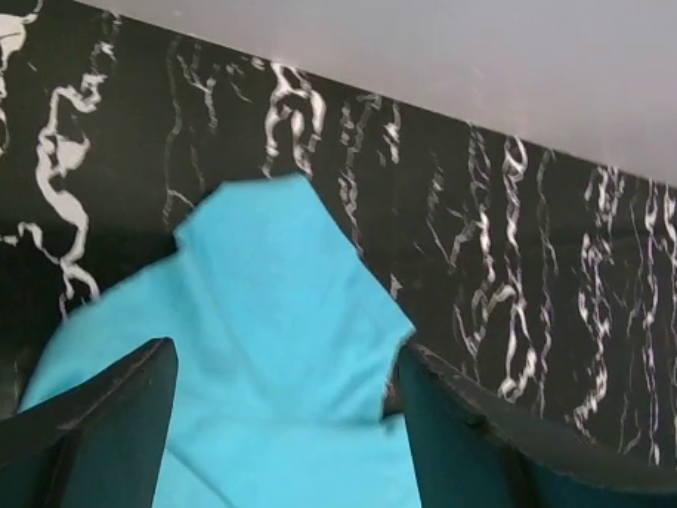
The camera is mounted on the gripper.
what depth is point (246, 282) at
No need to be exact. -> Approx. 32 centimeters
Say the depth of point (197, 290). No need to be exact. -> Approx. 30 centimeters
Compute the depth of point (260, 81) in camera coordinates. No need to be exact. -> Approx. 35 centimeters
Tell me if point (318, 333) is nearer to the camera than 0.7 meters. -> Yes
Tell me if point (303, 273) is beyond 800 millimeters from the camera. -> No
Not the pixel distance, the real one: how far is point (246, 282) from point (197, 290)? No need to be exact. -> Approx. 3 centimeters
